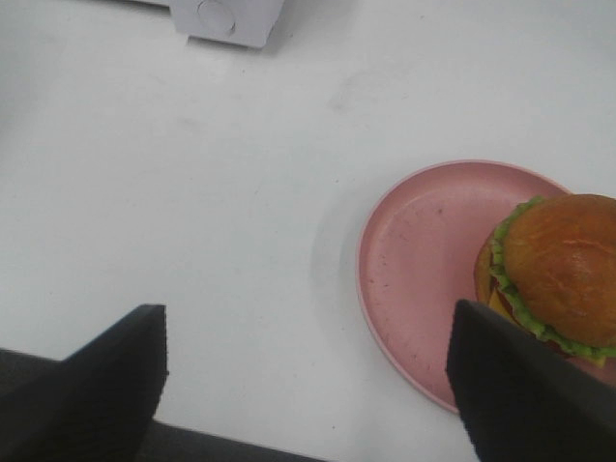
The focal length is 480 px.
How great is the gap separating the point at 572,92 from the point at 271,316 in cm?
37.9

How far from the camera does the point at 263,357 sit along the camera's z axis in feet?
1.191

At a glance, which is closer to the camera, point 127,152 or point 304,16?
point 127,152

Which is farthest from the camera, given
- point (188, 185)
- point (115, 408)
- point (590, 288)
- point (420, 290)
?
point (188, 185)

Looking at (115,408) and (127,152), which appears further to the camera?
(127,152)

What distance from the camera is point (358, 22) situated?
52.1 cm

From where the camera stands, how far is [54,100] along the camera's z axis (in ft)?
1.520

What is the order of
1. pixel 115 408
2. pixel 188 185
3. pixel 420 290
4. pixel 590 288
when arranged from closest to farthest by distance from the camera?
pixel 115 408, pixel 590 288, pixel 420 290, pixel 188 185

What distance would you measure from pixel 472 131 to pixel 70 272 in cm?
37.7

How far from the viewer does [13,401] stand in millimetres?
76

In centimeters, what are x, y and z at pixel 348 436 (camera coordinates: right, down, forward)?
(2.8, 14.2, 34.2)

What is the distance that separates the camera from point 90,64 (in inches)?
19.06

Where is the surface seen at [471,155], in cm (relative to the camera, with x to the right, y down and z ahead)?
(15.3, -7.1, 45.0)

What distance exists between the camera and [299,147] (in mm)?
447

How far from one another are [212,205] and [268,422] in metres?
0.181

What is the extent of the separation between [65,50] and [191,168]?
0.200 metres

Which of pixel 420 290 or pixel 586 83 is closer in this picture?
pixel 420 290

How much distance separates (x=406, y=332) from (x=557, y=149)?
0.786ft

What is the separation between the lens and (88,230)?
40.5cm

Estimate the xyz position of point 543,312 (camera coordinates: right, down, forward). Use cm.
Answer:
(14.5, 5.0, 30.2)

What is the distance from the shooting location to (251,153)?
44.3 cm

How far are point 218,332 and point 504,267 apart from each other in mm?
211

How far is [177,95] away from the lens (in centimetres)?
47.0
